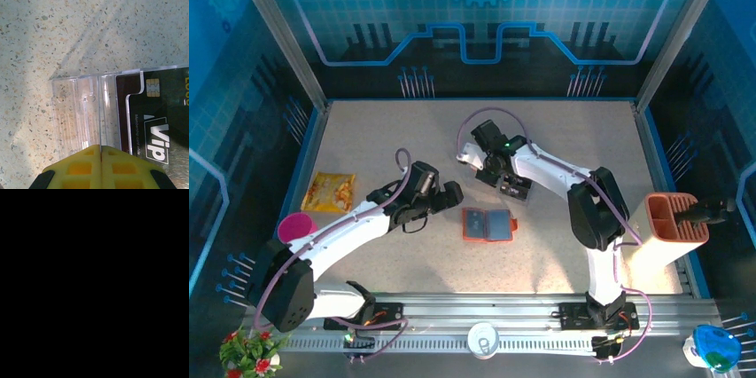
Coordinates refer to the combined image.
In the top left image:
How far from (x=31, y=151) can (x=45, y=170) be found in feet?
0.303

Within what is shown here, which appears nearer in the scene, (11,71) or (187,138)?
(187,138)

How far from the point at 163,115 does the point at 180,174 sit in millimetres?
37

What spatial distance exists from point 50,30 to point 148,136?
0.123 meters

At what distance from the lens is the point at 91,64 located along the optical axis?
15.4 centimetres

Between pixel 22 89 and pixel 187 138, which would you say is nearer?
pixel 187 138

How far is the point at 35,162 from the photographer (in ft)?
0.486

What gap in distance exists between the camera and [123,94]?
10.5 centimetres

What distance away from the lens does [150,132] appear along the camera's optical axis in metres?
0.097

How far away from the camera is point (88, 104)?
155mm

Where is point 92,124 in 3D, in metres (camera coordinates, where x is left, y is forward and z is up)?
(0.002, 0.158, -0.030)

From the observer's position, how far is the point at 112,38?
0.517 ft

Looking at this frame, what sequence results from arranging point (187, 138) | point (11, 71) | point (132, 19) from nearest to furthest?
point (187, 138) → point (11, 71) → point (132, 19)

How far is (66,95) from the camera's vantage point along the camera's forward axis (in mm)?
151

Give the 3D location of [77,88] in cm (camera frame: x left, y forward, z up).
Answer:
(1.7, 15.2, 0.6)

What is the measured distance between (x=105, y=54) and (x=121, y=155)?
109 millimetres

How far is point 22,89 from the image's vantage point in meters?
0.141
